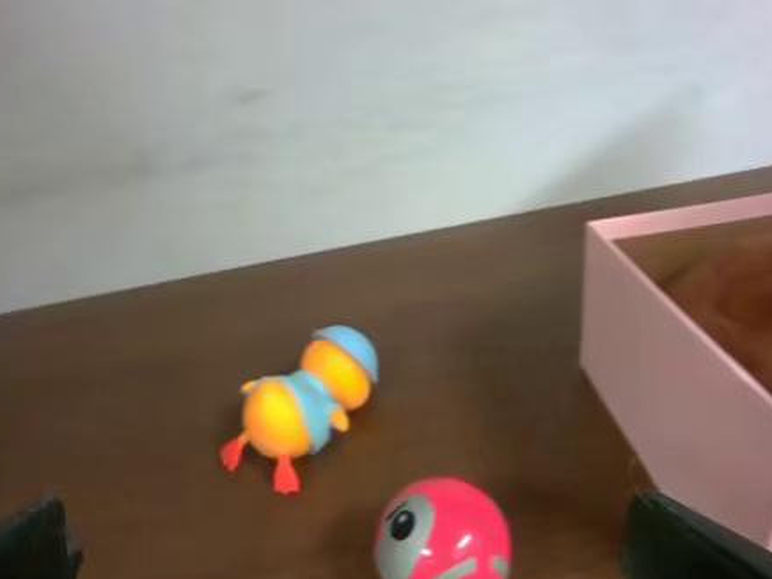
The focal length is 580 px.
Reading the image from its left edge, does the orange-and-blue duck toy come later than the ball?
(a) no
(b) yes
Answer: (a) no
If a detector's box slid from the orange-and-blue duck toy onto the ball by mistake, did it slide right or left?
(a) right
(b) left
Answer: (a) right
